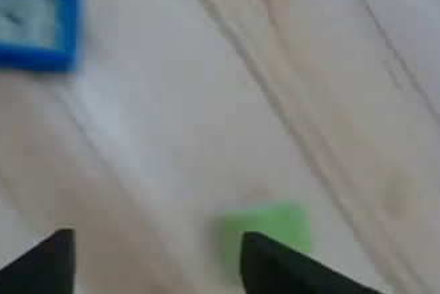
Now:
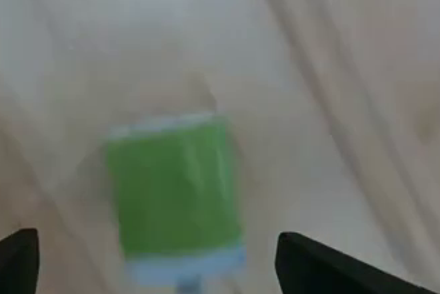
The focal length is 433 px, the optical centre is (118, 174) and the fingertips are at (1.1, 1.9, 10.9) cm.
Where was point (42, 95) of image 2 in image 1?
[171, 198]
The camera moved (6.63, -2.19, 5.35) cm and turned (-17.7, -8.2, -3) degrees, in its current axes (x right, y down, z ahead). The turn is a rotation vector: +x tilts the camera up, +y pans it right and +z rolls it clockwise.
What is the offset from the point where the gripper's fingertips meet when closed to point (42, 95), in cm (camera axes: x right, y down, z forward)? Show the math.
In image 1: (171, 198)
Lens distortion: small
Corrected for the turn = (171, 198) rotated by (17.7, 8.2, 3) degrees = (241, 65)
Shift in x = 241 - 42 = 199 px
Pixels from centre = 241 - 118 = 123 px
Depth = (focal length * move right - pixels from centre * move ahead) / shift = (433 * 6.63 - 123 * 5.35) / 199 = (2870.79 - 658.05) / 199 = 2212.74 / 199 = 11.1 cm
Right of the camera = (x - centre x) * depth / focal length = (42 - 118) * 11.1 / 433 = -1.9 cm
Down from the camera = (y - centre y) * depth / focal length = (95 - 174) * 11.1 / 433 = -2.0 cm
From the fingertips = (right, down, depth) - fingertips = (-1.9, -2.0, 11.1) - (1.1, 1.9, 10.9) = (-3.0, -3.9, 0.2) cm
Is that point where the fingertips would close? no
